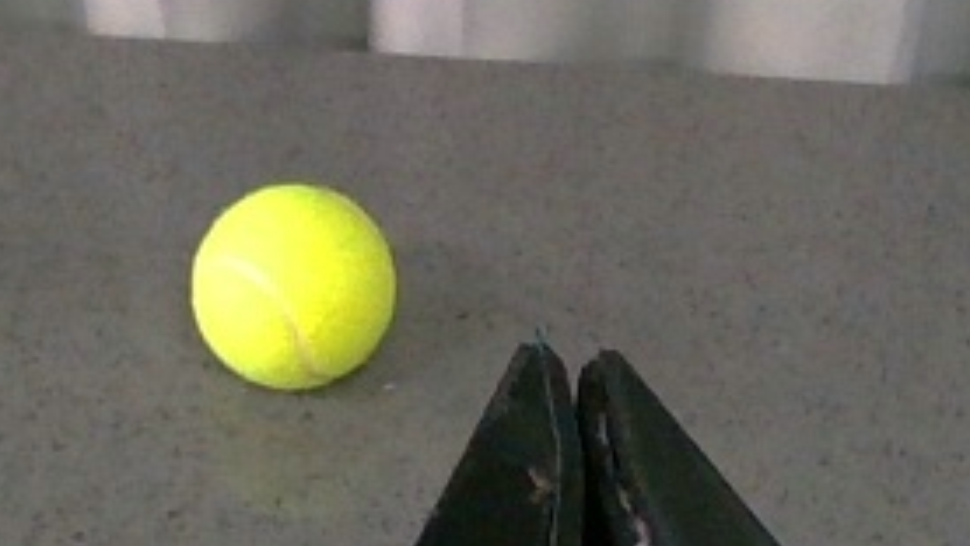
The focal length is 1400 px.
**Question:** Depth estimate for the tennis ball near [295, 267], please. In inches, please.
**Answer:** Approximately 17.6 in.

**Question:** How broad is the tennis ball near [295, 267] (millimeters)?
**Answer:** I'd estimate 66 mm.

